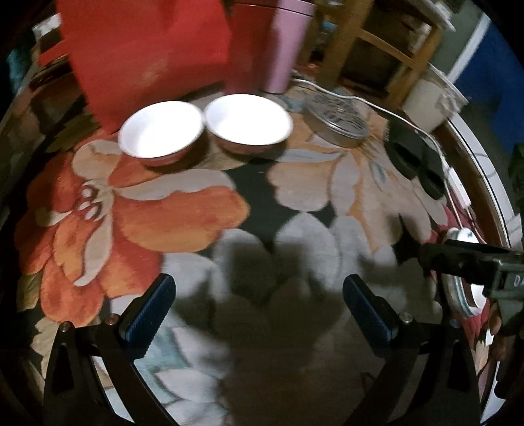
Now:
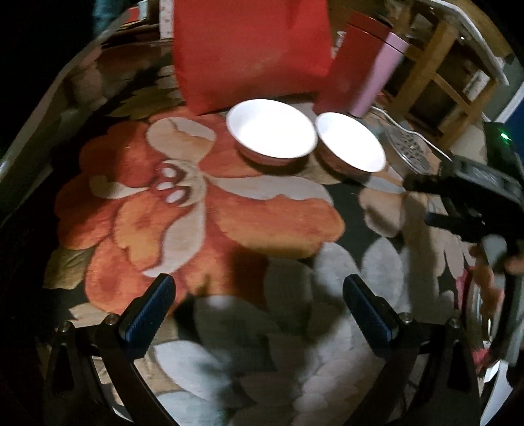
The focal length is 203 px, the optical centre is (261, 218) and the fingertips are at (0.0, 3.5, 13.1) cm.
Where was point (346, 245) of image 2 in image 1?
[253, 229]
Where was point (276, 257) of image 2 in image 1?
[172, 252]
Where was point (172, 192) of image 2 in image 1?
[89, 210]
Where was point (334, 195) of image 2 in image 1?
[237, 179]
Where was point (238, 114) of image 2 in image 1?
[130, 127]
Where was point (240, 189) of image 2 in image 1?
[139, 194]
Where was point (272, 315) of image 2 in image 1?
[178, 311]
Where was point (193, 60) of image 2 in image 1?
[91, 89]
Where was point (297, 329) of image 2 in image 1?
[204, 323]
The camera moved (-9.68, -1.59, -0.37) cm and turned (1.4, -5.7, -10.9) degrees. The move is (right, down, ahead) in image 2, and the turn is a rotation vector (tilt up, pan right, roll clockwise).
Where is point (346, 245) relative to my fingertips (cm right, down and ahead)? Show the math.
Same point in image 1: (253, 229)
Lens distortion: too large to triangulate
Depth ≈ 23.5 cm
Right of the camera ≈ 10.6 cm
Down from the camera ≈ 3.4 cm
Offset = (right, down, depth) − fingertips = (10.6, 3.4, 23.5) − (0.0, 3.5, 13.1) = (10.6, -0.1, 10.4) cm
Between the fingers? no
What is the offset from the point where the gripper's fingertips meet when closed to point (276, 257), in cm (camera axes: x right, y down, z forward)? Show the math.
Same point in image 1: (172, 252)
Lens distortion: too large to triangulate
Depth ≈ 21.2 cm
Right of the camera = (x − centre x) × depth ÷ focal length = (276 − 261) × 21.2 ÷ 203 = 1.6 cm
Down from the camera = (y − centre y) × depth ÷ focal length = (257 − 218) × 21.2 ÷ 203 = 4.1 cm
Offset = (right, down, depth) − fingertips = (1.6, 4.1, 21.2) − (0.0, 3.5, 13.1) = (1.6, 0.6, 8.1) cm
Between the fingers? no
